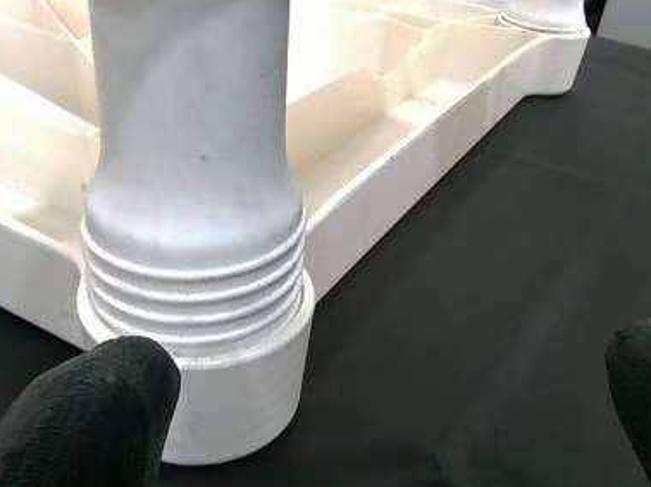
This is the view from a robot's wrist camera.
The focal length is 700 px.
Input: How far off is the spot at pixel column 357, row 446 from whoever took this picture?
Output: 19.5 centimetres
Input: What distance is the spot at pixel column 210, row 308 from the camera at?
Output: 15.8 centimetres
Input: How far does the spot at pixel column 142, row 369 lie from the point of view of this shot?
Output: 8.8 centimetres
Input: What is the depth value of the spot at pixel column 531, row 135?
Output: 38.7 centimetres
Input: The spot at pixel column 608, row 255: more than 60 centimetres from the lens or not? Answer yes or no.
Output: no
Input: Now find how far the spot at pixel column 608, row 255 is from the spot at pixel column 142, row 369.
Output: 24.8 centimetres
